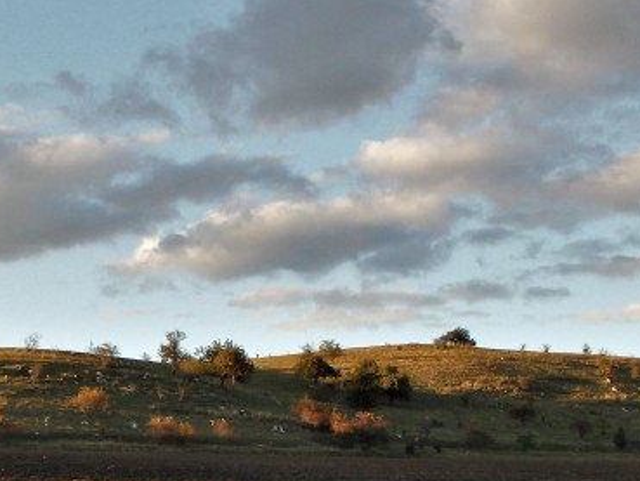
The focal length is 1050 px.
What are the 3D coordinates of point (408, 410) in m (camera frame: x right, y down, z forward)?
(6.55, 12.78, 78.31)

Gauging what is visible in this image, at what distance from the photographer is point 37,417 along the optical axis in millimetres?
56179

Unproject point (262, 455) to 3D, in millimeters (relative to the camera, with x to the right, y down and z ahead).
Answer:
(-2712, 10161, 48910)

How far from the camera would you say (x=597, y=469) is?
49363 millimetres

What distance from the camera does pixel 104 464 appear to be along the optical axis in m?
39.2

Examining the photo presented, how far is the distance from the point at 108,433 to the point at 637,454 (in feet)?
106

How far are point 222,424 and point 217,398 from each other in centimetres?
1688

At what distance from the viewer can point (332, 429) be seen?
60237 millimetres

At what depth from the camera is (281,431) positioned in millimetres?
60065

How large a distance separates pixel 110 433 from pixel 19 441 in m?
5.97

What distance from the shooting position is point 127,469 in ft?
124

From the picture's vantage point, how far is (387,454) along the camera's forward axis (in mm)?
54080

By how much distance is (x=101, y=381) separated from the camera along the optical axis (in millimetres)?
73683

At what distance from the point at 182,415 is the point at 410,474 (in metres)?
23.3

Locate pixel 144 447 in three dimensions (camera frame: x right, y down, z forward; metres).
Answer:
(-8.25, 9.74, 48.69)

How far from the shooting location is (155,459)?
4254 cm
